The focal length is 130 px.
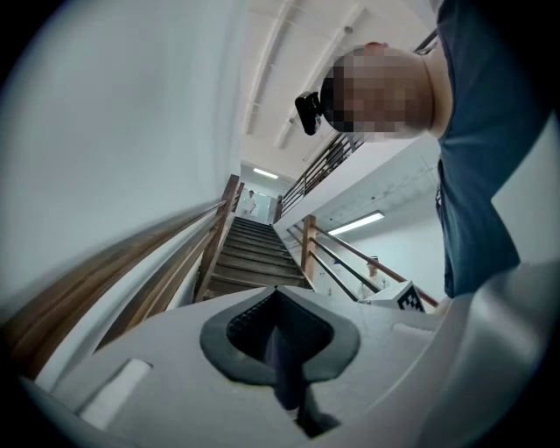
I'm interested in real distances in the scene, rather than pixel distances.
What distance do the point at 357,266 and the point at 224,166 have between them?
2.722m

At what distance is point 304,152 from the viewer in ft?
16.060

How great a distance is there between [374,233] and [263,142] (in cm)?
491.2

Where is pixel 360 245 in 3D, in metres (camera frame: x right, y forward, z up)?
(1.554, 2.265, -0.429)

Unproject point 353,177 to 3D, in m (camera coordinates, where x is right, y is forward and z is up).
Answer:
(0.838, 1.327, 0.516)

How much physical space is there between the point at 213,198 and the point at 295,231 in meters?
2.036

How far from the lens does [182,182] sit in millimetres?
533

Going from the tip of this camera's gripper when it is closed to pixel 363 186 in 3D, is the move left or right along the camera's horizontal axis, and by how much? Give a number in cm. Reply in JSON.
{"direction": "right", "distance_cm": 94.1}

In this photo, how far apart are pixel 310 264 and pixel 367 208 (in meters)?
1.362

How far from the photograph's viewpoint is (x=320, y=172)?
99.44 inches

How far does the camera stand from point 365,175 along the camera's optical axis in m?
1.177

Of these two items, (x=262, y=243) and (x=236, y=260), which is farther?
(x=262, y=243)

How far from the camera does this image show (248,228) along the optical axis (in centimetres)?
281.3

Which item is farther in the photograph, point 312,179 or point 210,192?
point 312,179

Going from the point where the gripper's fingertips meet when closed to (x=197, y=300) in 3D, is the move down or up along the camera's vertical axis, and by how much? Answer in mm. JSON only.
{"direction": "down", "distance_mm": 531}

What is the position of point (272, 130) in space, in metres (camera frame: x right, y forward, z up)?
(-0.249, 4.263, 3.388)

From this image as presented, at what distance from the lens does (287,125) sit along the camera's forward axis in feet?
12.879

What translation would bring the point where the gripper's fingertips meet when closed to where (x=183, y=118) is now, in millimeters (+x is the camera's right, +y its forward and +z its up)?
(-355, 229, 432)

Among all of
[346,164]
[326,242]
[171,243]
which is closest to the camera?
[171,243]

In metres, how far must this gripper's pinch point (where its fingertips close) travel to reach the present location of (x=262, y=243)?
2.295

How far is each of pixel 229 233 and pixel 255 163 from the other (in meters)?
3.256

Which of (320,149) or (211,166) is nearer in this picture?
(211,166)

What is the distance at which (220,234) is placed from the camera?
155.9 centimetres

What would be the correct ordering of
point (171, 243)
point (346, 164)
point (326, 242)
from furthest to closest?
point (326, 242) → point (346, 164) → point (171, 243)

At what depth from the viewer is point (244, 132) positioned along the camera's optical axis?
14.477 ft

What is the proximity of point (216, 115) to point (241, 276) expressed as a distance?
1.437m

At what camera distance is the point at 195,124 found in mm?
439
